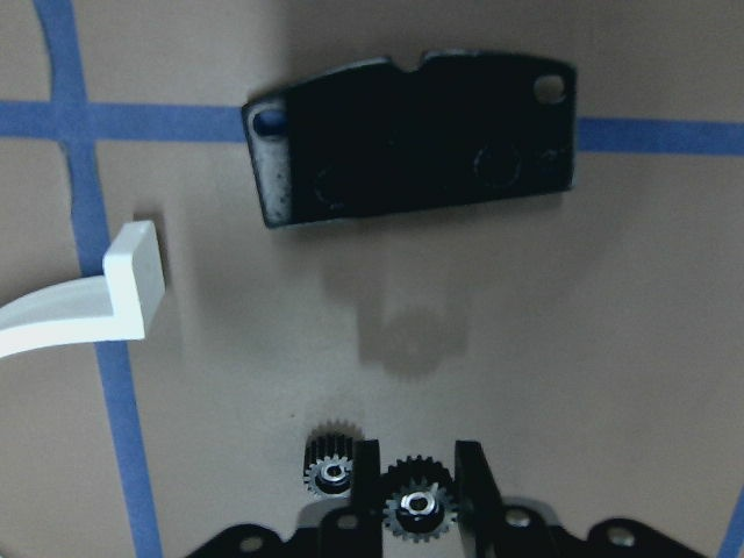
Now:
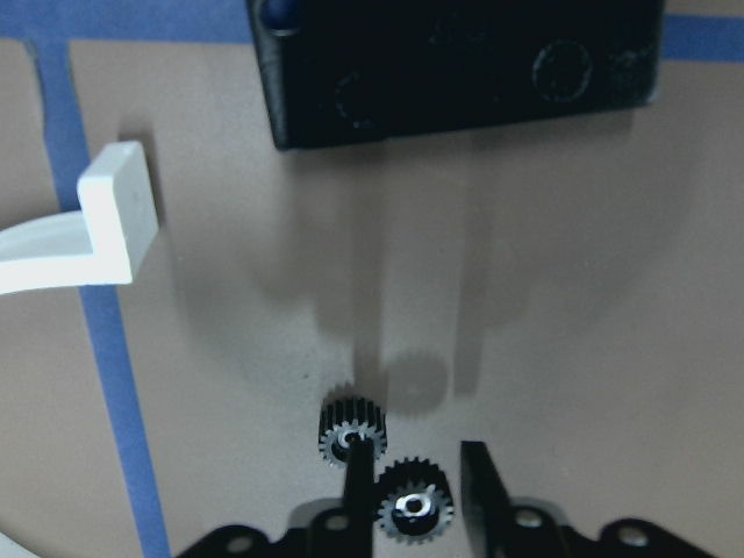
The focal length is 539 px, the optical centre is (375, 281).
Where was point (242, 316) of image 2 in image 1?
[236, 364]
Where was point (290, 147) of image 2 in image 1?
[277, 224]
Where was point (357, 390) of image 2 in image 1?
[337, 427]
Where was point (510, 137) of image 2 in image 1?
[461, 213]
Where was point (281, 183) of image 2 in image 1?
[270, 252]
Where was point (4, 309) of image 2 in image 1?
[27, 361]
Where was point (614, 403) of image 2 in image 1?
[564, 436]
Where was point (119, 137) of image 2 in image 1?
[134, 217]
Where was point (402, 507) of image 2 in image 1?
moved
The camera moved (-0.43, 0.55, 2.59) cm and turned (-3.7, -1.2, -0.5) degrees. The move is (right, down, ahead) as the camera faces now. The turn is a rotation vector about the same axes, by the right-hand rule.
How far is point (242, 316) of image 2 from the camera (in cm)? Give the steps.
Same point in image 1: (236, 364)
Lens distortion: small
With the camera's turn undone = (236, 364) rotated by (3.7, 1.2, 0.5) degrees = (248, 327)
Shift in y = 327 - 316 = 11 px
Pixels from centre = 327 - 281 = 46 px
Depth = (focal length × move down - pixels from centre × move ahead) / shift = (539 × 0.55 - 46 × 2.59) / 11 = (296.45 - 119.14) / 11 = 177.31 / 11 = 16.1 cm
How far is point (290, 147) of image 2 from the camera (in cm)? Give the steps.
Same point in image 1: (277, 224)
Lens distortion: small
With the camera's turn undone = (277, 224) rotated by (3.7, 1.2, 0.5) degrees = (288, 188)
Shift in y = 188 - 147 = 41 px
Pixels from centre = 188 - 281 = -93 px
Depth = (focal length × move down - pixels from centre × move ahead) / shift = (539 × 0.55 - (-93) × 2.59) / 41 = (296.45 - (-240.87)) / 41 = 537.32 / 41 = 13.1 cm
